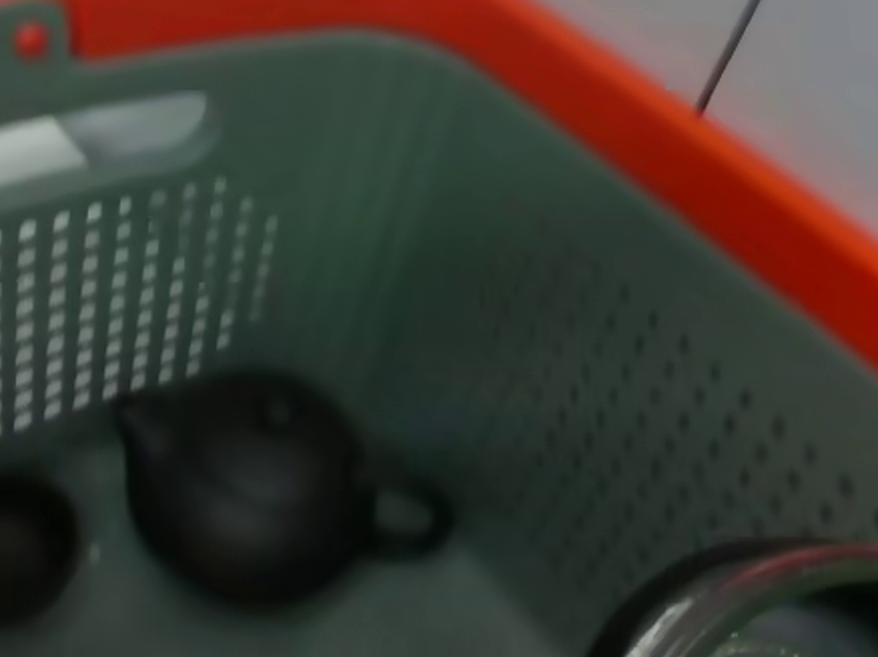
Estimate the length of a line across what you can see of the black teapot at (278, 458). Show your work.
Physical size: about 7.3 cm
Edge pixels: (258, 374), (311, 594)
Size in the image = sqrt((311 - 258)^2 + (594 - 374)^2) = 226 px
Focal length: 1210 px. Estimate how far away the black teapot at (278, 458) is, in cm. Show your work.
Depth = focal length * physical size / size in the image = 1210 * 7.3 / 226 = 39.1 cm
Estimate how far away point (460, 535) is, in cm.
42.6
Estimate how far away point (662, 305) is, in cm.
32.8
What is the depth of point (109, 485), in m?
0.417
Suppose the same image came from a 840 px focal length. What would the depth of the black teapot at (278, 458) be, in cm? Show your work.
Depth = focal length * physical size / size in the image = 840 * 7.3 / 226 = 27.1 cm
